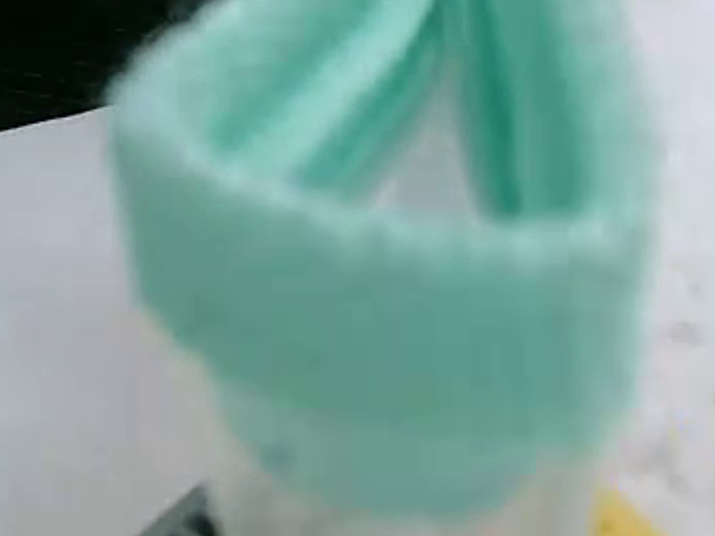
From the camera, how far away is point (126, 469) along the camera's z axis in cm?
30.0

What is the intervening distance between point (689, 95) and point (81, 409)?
0.307 meters

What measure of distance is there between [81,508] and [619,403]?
0.166 m

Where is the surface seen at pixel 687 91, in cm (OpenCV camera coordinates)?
(16.1, -8.6, 44.2)

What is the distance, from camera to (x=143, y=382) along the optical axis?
32.8 centimetres

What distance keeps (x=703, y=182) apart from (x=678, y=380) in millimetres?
118

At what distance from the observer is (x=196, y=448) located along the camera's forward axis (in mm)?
303

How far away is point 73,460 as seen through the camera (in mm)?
304

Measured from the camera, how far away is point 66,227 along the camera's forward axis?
40.2cm

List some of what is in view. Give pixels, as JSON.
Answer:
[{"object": "pouch", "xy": [396, 244]}]

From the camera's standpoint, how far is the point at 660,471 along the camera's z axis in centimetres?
27.6

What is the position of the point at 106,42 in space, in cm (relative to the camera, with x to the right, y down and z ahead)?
(-17.9, -16.2, 68.3)

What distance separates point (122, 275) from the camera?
1.221ft

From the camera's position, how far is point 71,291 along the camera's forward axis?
1.213 ft
